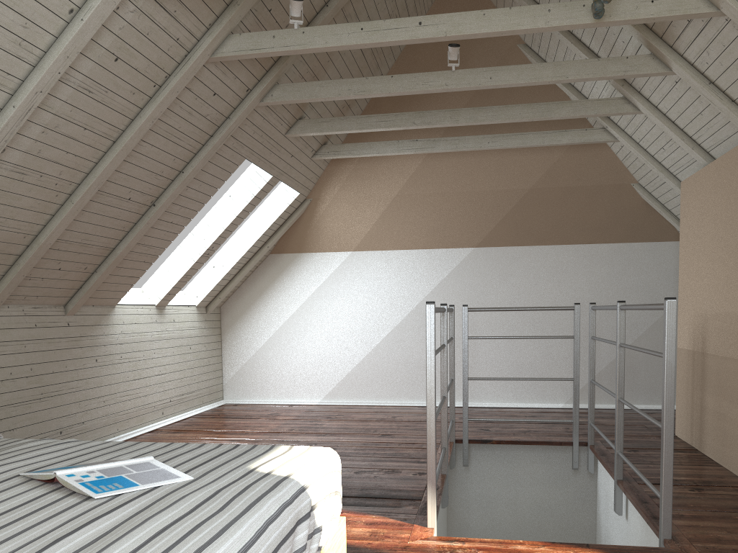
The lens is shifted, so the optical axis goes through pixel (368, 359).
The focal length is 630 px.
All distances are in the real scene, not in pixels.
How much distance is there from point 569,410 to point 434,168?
212 cm

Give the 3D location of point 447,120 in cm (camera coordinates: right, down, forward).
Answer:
(46, -139, 370)

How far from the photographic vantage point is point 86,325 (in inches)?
144

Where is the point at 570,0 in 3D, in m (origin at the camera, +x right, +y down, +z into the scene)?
(1.02, -1.81, 3.19)

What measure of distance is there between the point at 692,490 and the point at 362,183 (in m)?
3.22

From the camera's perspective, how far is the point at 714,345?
3.26 metres

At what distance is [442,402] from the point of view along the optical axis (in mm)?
2853

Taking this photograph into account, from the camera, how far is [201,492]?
1.18 meters

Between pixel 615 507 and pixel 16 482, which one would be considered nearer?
pixel 16 482

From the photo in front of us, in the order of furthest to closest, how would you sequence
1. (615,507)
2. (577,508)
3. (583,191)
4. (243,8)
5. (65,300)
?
(583,191)
(577,508)
(65,300)
(615,507)
(243,8)

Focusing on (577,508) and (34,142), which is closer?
(34,142)

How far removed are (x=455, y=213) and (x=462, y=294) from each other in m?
0.65

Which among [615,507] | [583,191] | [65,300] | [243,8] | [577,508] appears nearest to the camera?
[243,8]

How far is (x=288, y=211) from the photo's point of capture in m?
4.96

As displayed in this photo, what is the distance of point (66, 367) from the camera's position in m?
3.49

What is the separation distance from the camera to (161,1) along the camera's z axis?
2.30m

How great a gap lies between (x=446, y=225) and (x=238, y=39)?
2.65 metres

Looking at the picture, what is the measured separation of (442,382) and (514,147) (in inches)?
81.0

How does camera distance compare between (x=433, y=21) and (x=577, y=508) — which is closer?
(x=433, y=21)

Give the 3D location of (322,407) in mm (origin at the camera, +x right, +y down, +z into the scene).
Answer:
(-385, 407, 5255)

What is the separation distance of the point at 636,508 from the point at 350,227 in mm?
3320

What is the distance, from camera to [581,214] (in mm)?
4804

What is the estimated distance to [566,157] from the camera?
453 cm
